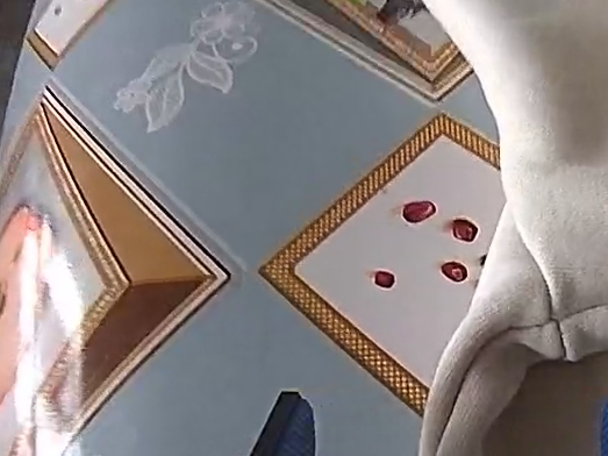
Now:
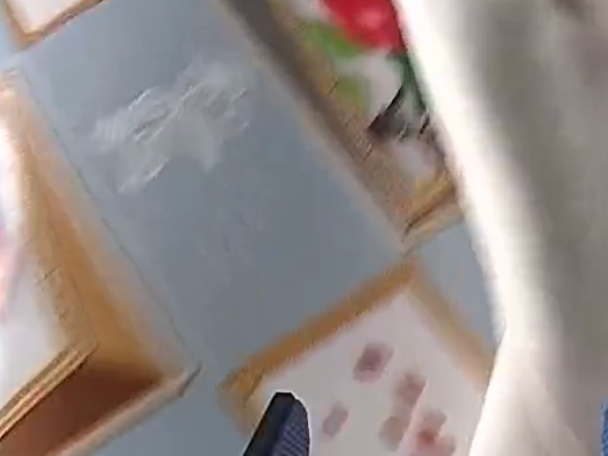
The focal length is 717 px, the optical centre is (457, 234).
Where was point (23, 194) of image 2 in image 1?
[60, 176]
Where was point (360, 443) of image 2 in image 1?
[417, 297]
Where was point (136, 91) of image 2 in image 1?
[150, 58]
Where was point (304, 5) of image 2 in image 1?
out of view
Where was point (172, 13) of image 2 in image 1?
out of view
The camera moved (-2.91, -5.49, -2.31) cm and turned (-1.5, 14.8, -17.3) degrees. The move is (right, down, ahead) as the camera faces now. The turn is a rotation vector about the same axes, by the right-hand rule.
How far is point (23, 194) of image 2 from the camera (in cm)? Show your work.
Match in image 1: (60, 176)
Lens distortion: too large to triangulate
Depth ≈ 18.5 cm
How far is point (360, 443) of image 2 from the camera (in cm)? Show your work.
Match in image 1: (417, 297)
Lens distortion: too large to triangulate
Depth ≈ 18.3 cm
